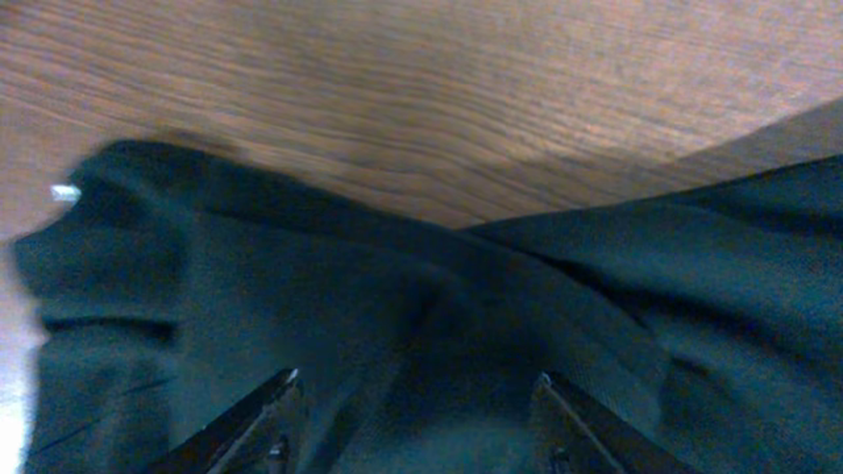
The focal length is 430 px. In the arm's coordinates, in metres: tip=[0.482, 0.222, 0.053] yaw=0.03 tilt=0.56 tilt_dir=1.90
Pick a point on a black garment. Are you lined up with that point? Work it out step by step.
Black garment: pixel (215, 275)
Going straight down, the gripper lands at: (444, 355)
Error right in the image ≈ -0.080 m
Error up in the image ≈ 0.025 m
Image right, in the arm's axes = (cos(yaw), sin(yaw)) = (cos(0.03), sin(0.03)) = (1.000, 0.030)
Image up, in the arm's axes = (-sin(yaw), cos(yaw)) = (-0.030, 1.000)
Move = error right * image right + error up * image up = -0.080 * (1.000, 0.030) + 0.025 * (-0.030, 1.000) = (-0.081, 0.023) m
Target = tip + move = (0.482, 0.222) + (-0.081, 0.023) = (0.401, 0.245) m
Distance to move = sqrt((-0.081)^2 + 0.023^2) = 0.084 m
Lined up (within 0.02 m)? 0.084 >= 0.02, so no
